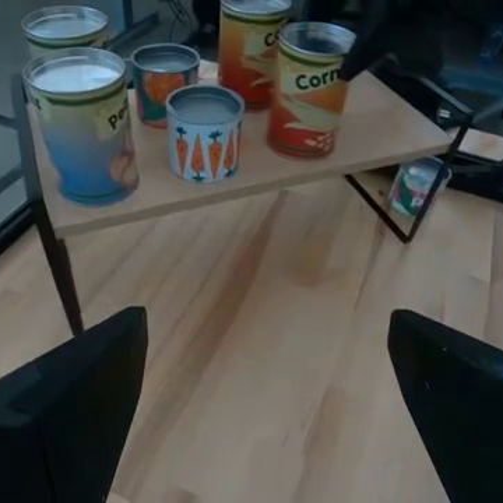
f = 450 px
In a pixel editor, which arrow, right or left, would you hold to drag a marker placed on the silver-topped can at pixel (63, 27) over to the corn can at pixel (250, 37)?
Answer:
right
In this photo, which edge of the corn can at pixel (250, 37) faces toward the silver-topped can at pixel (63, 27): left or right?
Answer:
left
